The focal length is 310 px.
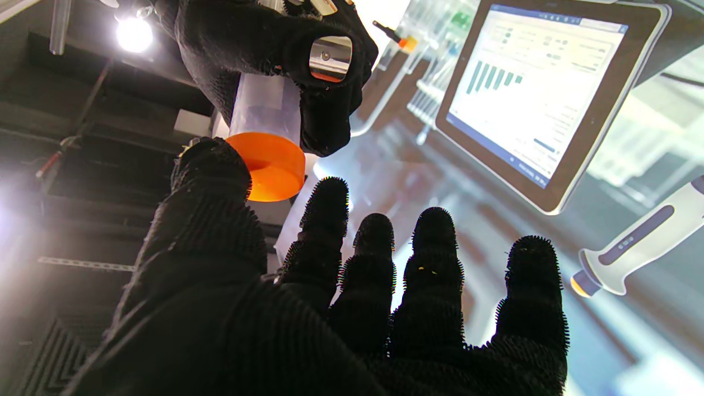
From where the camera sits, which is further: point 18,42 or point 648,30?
point 18,42

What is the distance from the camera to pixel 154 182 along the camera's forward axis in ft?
11.271

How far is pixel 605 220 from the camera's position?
1.635 ft

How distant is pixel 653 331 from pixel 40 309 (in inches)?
114.50

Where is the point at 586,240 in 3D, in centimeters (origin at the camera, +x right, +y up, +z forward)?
(39.5, -7.1, 51.7)

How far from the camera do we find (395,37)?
0.920 meters

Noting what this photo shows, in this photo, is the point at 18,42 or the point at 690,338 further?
the point at 18,42

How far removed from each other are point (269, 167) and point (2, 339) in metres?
2.617

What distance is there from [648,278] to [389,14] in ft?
3.105

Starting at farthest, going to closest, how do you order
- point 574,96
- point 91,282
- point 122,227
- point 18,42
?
point 18,42 > point 122,227 > point 91,282 > point 574,96

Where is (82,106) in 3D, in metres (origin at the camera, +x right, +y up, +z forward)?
(-3.271, 1.112, 3.626)

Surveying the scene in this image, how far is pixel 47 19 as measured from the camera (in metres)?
3.766

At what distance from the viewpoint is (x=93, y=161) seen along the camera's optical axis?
318.4 cm

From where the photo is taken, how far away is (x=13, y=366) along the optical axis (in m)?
1.581

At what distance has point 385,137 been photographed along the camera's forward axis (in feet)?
3.165

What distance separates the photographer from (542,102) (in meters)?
0.624

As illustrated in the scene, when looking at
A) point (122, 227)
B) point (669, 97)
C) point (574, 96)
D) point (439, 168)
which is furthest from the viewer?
point (122, 227)

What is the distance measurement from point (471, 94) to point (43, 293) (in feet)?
9.349

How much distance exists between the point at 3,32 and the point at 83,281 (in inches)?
120.80

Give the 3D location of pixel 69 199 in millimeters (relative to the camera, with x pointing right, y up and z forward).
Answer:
(-2591, -11, 2749)

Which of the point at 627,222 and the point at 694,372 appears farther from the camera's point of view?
the point at 627,222

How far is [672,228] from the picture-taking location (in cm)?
43.0

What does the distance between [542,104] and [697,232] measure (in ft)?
1.083
